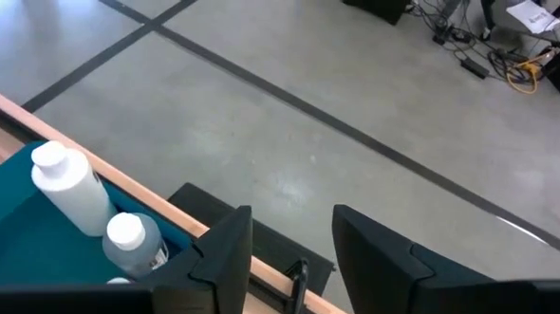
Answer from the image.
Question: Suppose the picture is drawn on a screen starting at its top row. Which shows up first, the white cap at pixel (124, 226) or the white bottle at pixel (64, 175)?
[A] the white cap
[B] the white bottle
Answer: [B] the white bottle

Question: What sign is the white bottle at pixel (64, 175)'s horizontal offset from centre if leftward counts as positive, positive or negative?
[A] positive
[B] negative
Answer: [A] positive

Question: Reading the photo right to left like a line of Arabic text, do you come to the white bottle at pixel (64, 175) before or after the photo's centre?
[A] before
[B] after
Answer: [B] after

